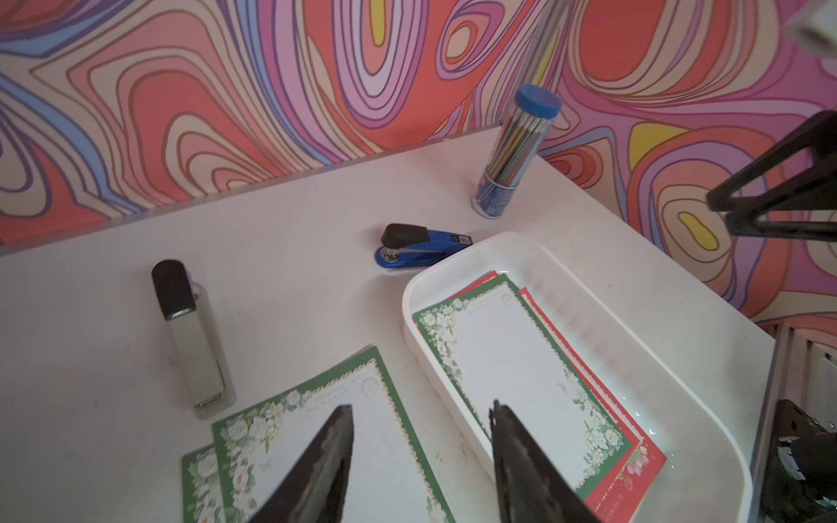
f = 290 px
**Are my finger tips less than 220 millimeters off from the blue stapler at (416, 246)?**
no

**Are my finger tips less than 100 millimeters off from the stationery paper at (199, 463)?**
no

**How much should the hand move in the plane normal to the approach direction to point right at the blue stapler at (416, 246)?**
left: 5 millimeters / down: 89 millimeters

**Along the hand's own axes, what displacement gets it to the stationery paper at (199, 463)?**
left: 197 millimeters / down: 183 millimeters / forward: 92 millimeters

